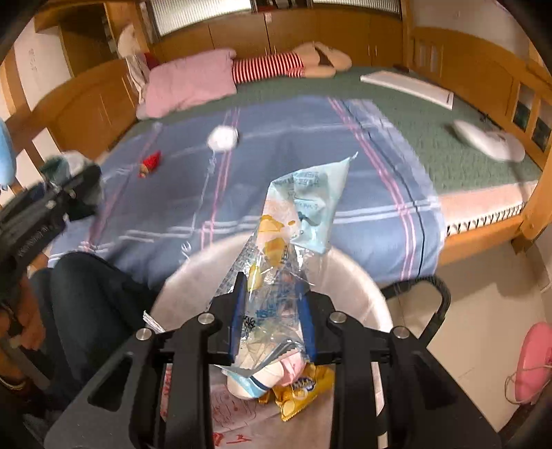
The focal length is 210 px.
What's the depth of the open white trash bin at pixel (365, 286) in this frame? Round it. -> 19cm
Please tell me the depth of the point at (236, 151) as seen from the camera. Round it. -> 49cm
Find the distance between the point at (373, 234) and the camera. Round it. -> 30cm
